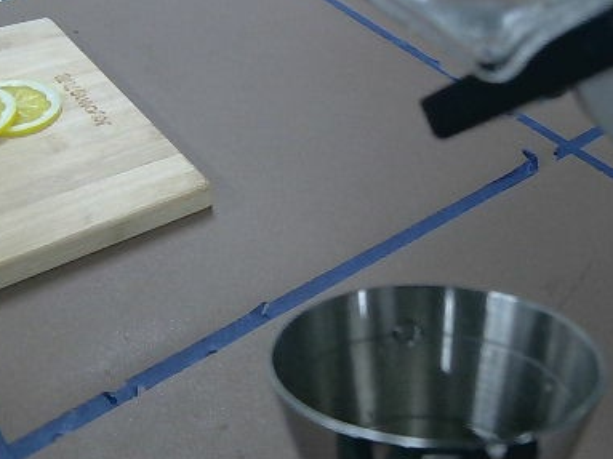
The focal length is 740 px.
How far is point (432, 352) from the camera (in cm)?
11.8
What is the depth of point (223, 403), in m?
0.335
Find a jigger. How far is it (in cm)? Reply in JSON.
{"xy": [440, 402], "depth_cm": 11.8}
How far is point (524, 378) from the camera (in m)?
0.113
